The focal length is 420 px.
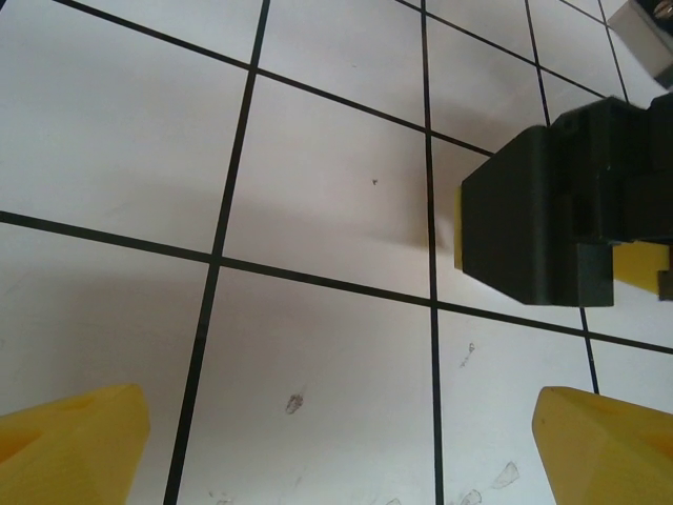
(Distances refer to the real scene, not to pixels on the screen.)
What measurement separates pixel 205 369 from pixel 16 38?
147 mm

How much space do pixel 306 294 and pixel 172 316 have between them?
52 mm

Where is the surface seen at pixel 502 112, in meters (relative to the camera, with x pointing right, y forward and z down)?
(0.108, 0.267, -0.092)

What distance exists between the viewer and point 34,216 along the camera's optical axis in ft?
0.461

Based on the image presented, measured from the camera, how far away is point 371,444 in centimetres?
15.8

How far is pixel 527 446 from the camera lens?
0.609ft

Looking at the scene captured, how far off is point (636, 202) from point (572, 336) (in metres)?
0.121

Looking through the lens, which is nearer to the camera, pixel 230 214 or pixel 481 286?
pixel 230 214

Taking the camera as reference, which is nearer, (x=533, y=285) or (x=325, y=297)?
(x=533, y=285)

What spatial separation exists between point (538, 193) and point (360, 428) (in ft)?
0.350

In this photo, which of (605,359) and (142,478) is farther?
(605,359)

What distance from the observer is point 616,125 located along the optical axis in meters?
0.124

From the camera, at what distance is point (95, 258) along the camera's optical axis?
0.143 m

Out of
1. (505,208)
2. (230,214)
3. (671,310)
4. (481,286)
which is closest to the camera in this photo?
(505,208)

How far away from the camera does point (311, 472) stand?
0.147 metres

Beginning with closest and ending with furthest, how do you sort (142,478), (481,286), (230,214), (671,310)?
1. (142,478)
2. (230,214)
3. (481,286)
4. (671,310)

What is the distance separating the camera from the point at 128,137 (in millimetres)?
164

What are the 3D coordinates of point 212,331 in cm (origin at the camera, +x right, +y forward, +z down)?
(-4.4, 15.0, 2.8)

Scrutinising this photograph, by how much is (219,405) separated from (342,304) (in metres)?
0.062

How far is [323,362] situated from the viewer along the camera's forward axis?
0.162 meters

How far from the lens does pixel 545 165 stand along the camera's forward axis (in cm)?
13.6

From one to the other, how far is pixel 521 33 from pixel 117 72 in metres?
0.287

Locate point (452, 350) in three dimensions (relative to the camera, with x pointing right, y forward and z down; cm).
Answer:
(5.4, 18.8, 4.3)
